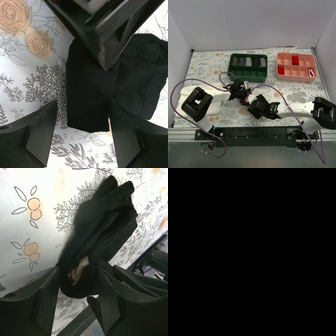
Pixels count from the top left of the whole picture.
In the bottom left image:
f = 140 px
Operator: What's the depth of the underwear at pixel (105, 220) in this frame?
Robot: About 13.1 cm.
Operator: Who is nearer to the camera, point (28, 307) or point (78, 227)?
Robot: Should be point (28, 307).
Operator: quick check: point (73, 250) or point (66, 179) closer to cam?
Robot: Point (66, 179) is the nearer one.
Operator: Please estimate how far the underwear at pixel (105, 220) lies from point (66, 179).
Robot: Roughly 5.0 cm in a straight line.
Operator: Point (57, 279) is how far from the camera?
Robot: 13.6 cm from the camera.
